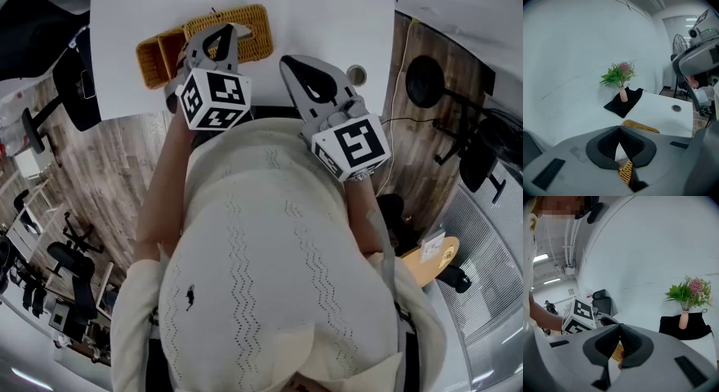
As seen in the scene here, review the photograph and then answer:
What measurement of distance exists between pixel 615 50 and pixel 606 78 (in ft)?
1.065

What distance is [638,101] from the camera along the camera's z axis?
43.6cm

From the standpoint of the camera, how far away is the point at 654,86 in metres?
1.224

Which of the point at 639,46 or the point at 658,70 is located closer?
the point at 639,46

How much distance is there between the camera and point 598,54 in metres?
0.359

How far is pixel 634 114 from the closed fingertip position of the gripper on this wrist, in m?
0.257

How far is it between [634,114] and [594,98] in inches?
12.57

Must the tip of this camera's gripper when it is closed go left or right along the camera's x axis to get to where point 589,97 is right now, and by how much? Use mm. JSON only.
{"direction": "left", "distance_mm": 240}

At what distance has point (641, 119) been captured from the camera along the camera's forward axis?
30.2cm

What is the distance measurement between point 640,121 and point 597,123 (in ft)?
0.862

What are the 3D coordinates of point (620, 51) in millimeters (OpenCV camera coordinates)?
(-3, -445, 470)

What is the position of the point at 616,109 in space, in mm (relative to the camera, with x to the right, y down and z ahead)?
(-30, 82, 397)

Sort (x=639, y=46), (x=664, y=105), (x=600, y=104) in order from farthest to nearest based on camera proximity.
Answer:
(x=639, y=46) > (x=600, y=104) > (x=664, y=105)

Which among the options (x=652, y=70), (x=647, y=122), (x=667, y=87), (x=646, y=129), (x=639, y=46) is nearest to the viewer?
(x=646, y=129)

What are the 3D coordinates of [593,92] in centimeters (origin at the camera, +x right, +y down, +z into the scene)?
(-20.6, -4.6, 41.3)

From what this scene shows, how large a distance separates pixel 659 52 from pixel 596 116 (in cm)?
201.4

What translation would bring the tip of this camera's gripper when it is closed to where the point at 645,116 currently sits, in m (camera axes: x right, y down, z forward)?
(0.140, 0.054, 0.204)

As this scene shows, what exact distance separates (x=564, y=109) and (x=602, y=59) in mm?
470

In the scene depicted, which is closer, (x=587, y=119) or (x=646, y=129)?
(x=646, y=129)

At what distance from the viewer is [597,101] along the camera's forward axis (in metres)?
0.446

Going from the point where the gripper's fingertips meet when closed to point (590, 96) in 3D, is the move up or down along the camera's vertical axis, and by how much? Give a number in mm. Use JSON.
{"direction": "up", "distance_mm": 69}

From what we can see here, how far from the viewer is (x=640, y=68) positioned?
2.401ft

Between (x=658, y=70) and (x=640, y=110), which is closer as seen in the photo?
(x=640, y=110)

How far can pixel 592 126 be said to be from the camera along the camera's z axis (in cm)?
32.5

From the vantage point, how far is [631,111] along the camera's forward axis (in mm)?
375

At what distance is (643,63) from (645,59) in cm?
10.3

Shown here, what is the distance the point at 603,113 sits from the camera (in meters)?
0.416
